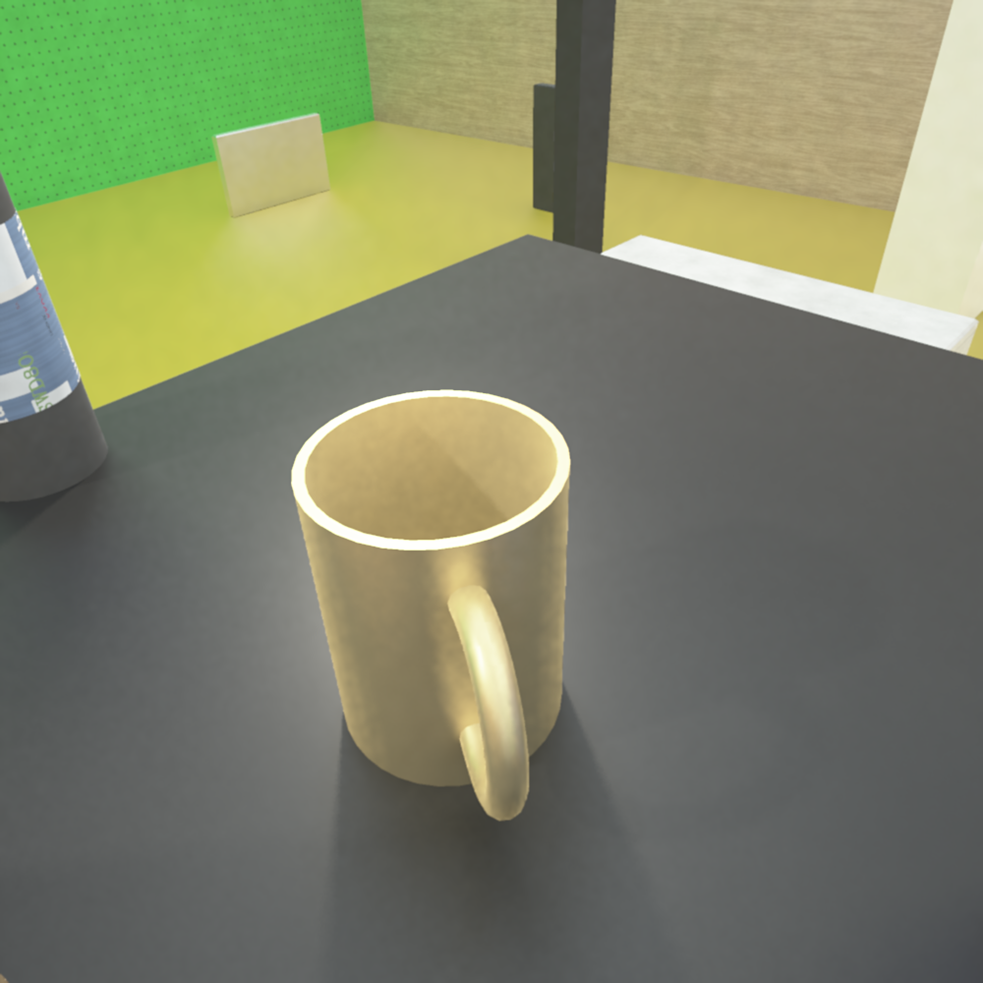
* **true distance the surface at <487, 622> to the mug at <421, 586> (cm):** 2
* **straight-line distance the surface at <340, 626> to the surface at <864, 419> (cm):** 30
* **viewer distance to the mug at <421, 586> (cm):** 18
* **depth to the surface at <739, 117> (cm):** 311
* **camera depth of the surface at <363, 626> (cm):** 20
* **the surface at <864, 419> camera distance (cm):** 39
* **closest between the surface at <340, 626> and the surface at <487, 622>:** surface at <487, 622>
